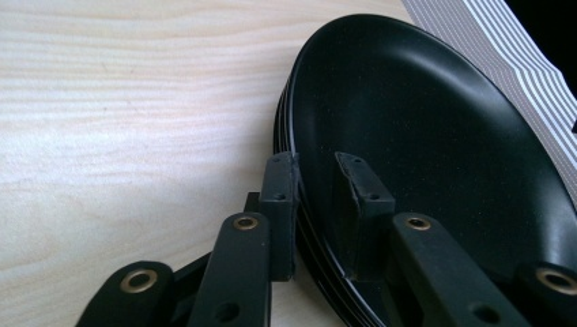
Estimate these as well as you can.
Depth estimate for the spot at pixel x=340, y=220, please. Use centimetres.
9 centimetres
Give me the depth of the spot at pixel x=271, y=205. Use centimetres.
8 centimetres
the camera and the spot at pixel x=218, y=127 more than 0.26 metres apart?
no
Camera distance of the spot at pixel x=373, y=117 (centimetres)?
20 centimetres
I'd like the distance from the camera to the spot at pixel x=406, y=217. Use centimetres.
7 centimetres
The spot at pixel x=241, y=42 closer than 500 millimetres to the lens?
yes
